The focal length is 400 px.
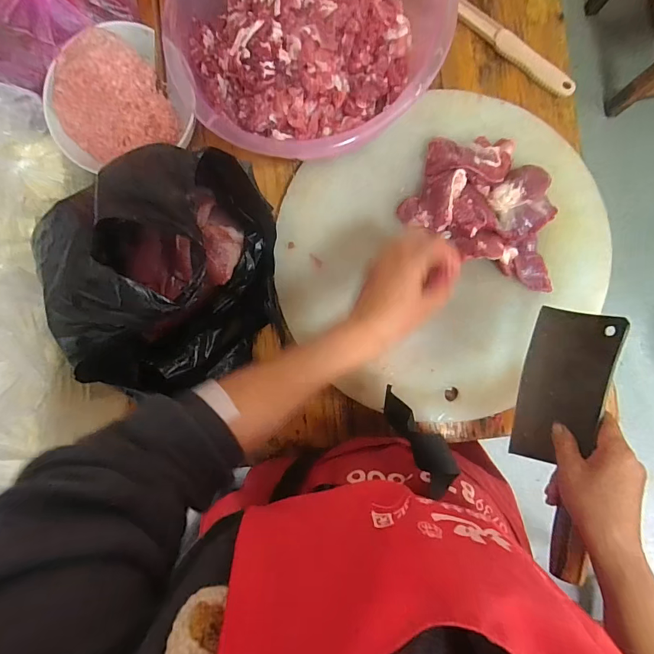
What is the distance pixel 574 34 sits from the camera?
4.357ft

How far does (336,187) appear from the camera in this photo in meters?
0.515

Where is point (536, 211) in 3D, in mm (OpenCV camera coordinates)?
(248, -137, 468)

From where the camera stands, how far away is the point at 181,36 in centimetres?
44.4

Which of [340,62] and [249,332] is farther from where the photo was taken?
[249,332]

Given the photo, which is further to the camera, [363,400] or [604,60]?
[604,60]

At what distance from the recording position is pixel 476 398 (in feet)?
1.639

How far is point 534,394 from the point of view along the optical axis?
1.484 ft

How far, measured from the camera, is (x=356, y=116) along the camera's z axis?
46.0 cm

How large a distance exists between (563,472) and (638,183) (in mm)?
1499

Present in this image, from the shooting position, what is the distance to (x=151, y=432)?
25.8cm

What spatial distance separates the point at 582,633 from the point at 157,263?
504mm

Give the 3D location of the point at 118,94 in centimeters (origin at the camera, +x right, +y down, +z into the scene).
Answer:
(-24.1, -26.9, 45.9)

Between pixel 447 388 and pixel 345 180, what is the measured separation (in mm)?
301

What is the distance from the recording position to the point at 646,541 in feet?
3.993

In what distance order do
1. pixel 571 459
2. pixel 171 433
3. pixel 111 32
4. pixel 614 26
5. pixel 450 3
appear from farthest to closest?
pixel 614 26 > pixel 111 32 > pixel 450 3 > pixel 571 459 > pixel 171 433

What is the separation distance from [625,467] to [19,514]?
0.436 metres

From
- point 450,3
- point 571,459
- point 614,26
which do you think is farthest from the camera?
point 614,26

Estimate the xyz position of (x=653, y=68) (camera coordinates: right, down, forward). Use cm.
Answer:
(88.2, -69.8, 107.2)

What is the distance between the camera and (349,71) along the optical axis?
1.471 feet

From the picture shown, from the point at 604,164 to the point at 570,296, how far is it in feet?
4.132

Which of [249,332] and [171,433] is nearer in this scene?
[171,433]

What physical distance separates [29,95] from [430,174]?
1.585 ft
